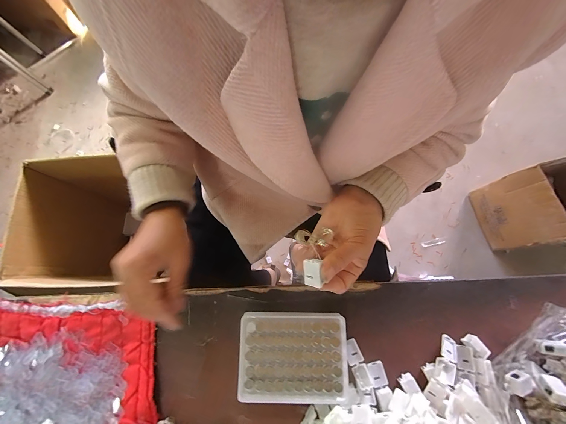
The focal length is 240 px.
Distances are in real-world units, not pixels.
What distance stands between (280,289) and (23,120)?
1.722m

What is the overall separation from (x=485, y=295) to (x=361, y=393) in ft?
0.717

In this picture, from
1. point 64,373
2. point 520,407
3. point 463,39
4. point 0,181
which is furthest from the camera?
point 0,181

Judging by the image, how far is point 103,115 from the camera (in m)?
1.249

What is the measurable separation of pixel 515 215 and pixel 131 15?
3.967 ft

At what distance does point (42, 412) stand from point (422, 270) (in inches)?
45.01

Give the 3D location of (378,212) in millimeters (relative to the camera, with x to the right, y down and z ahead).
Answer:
(110, 0, 279)

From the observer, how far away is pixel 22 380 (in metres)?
0.305

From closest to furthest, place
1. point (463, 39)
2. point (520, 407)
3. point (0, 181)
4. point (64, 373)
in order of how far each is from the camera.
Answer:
point (463, 39) < point (520, 407) < point (64, 373) < point (0, 181)

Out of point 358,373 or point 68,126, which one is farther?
point 68,126

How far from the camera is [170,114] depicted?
0.217 metres

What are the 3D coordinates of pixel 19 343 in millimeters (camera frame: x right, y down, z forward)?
(-354, 177, 322)

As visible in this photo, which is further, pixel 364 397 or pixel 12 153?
pixel 12 153

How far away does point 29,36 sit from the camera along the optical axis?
129.9 cm

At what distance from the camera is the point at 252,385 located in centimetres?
28.2

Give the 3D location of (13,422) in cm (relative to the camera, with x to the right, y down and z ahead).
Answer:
(-32.8, 25.6, 29.2)

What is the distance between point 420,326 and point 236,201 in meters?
0.335

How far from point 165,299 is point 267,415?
0.658 feet

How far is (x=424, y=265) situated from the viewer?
1.025 meters

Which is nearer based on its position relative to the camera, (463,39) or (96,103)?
(463,39)

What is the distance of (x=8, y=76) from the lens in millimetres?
1341

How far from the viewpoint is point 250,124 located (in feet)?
0.670

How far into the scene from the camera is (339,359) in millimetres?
290
